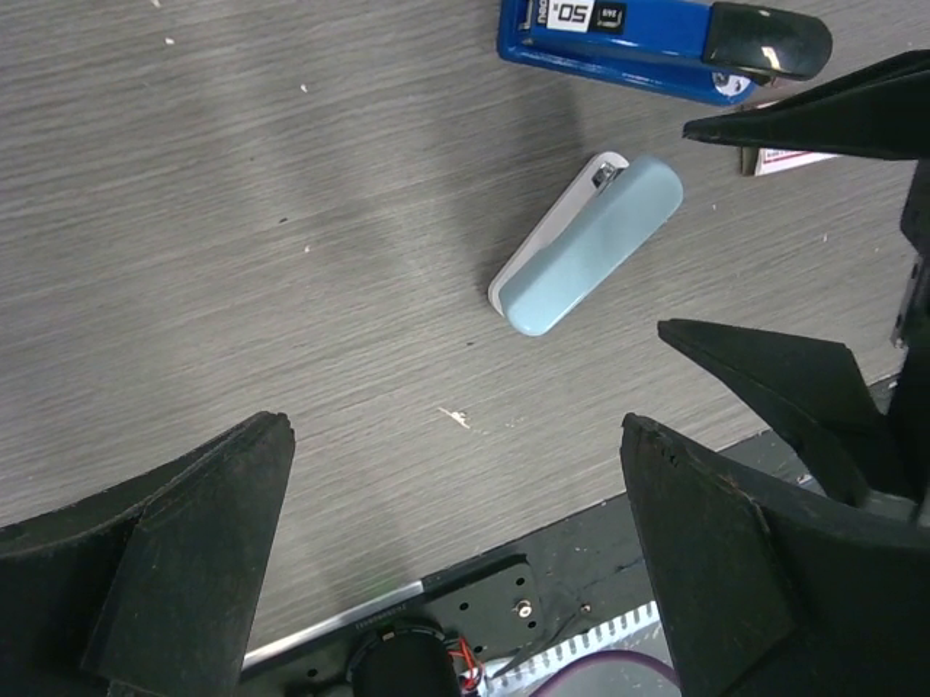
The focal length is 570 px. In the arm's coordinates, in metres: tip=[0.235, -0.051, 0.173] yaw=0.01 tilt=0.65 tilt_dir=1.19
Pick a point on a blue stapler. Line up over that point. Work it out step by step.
Blue stapler: at (695, 51)
Spot straight below the gripper: (368, 303)
Error right in the picture ~ 0.143 m
Error up in the picture ~ 0.119 m
Picture right, in the arm's axes = (cos(yaw), sin(yaw)) = (cos(0.01), sin(0.01)) = (1.000, 0.010)
Picture up, in the arm's axes = (-sin(yaw), cos(yaw)) = (-0.010, 1.000)
Move = error right * picture right + error up * picture up = 0.143 * (1.000, 0.010) + 0.119 * (-0.010, 1.000) = (0.142, 0.120) m
Target = tip + move = (0.235, -0.051) + (0.142, 0.120) = (0.377, 0.069) m
Distance to move = sqrt(0.142**2 + 0.120**2) = 0.186 m
Lined up to begin with (within 0.02 m)? 0.186 >= 0.02, so no
